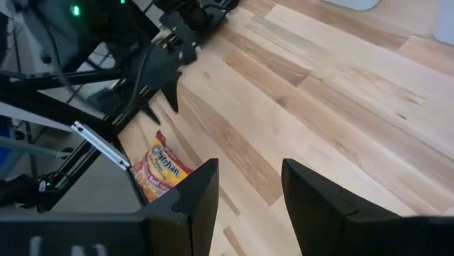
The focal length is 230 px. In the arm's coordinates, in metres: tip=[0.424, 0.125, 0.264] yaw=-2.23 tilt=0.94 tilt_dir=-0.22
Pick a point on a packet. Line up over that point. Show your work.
Packet: at (159, 171)
Spot straight below the gripper: (334, 215)
Offset right in the image ≈ -0.283 m
Offset up in the image ≈ 0.087 m
Image right, in the arm's axes = (cos(yaw), sin(yaw)) = (cos(-2.23), sin(-2.23)) = (-0.612, -0.790)
Image up, in the arm's axes = (-sin(yaw), cos(yaw)) = (0.790, -0.612)
Move = offset right × image right + offset up × image up = -0.283 × (-0.612, -0.790) + 0.087 × (0.790, -0.612) = (0.242, 0.170) m
New position = tip + move = (0.424, 0.125) + (0.242, 0.170) = (0.666, 0.295) m
Distance to move = √(0.242² + 0.170²) = 0.296 m
Lined up before the move (within 0.02 m)? 0.296 ≥ 0.02, so no
